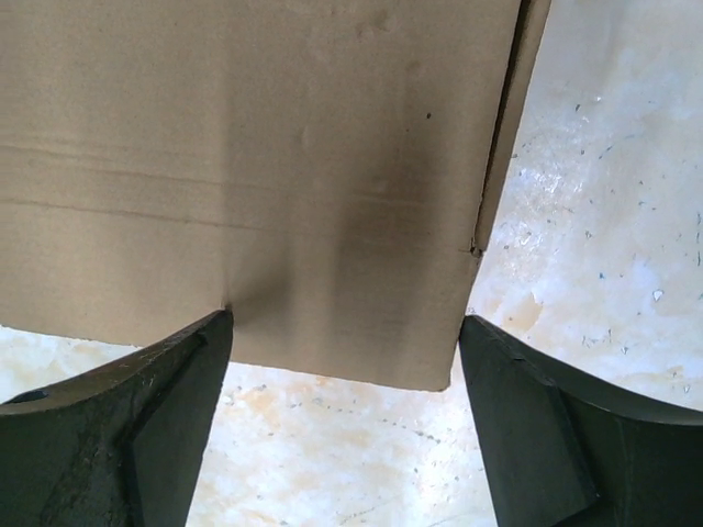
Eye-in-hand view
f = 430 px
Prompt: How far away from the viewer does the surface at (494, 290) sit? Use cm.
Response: The camera is separated from the surface at (494, 290) by 20.6 centimetres.

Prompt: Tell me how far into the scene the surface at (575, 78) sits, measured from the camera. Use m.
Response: The range from the camera to the surface at (575, 78) is 0.163 metres.

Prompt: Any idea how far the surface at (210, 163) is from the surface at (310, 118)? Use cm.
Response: The straight-line distance between the surface at (210, 163) and the surface at (310, 118) is 3.4 centimetres.

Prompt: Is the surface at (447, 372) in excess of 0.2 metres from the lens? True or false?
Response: False.

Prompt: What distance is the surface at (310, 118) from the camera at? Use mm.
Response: The camera sees the surface at (310, 118) at a depth of 123 millimetres.

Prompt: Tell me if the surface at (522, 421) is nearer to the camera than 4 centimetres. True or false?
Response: False.

